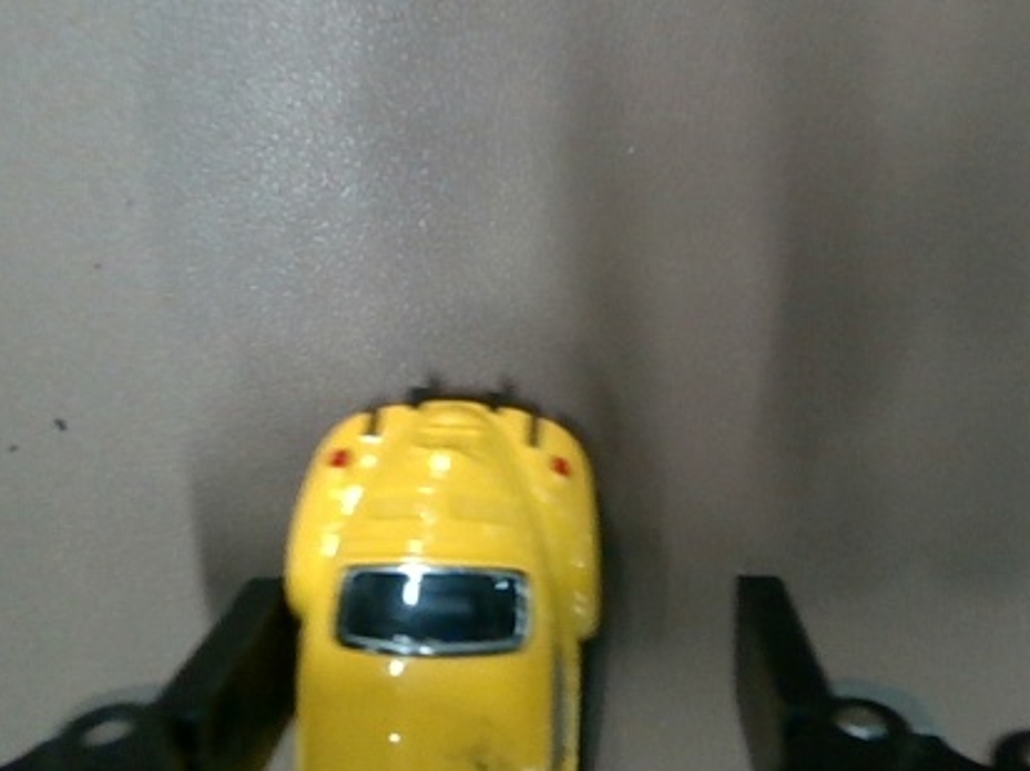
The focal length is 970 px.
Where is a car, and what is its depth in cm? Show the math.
Location: (446, 560)
Edge pixels: (294, 614), (598, 614)
Apparent size = 598 − 294 = 304 px
Physical size ≈ 4.2 cm
Distance from the camera = focal length × physical size ÷ apparent size = 970 × 4.2 ÷ 304 = 13.4 cm
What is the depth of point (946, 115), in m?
0.134
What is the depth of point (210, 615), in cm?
14.8
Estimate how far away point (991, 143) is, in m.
0.134
